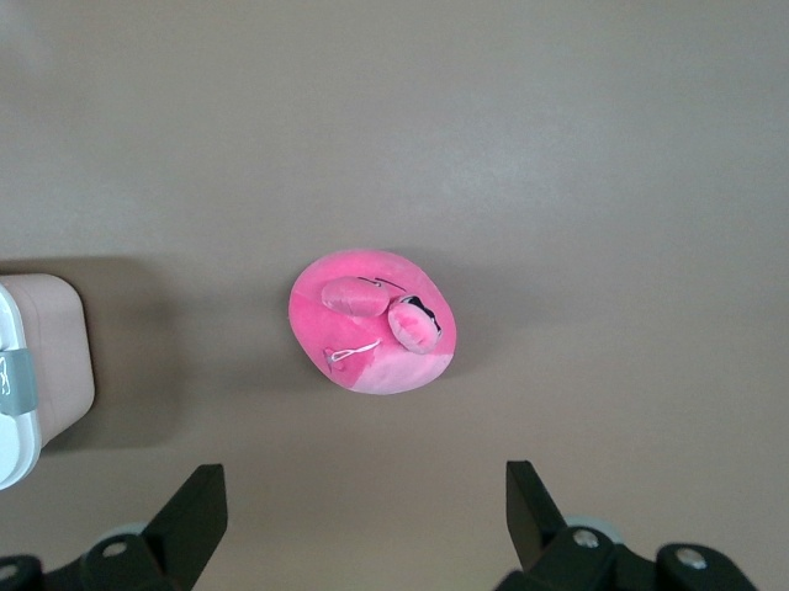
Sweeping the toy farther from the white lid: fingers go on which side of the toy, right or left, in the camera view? left
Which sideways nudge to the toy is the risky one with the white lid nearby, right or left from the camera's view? left
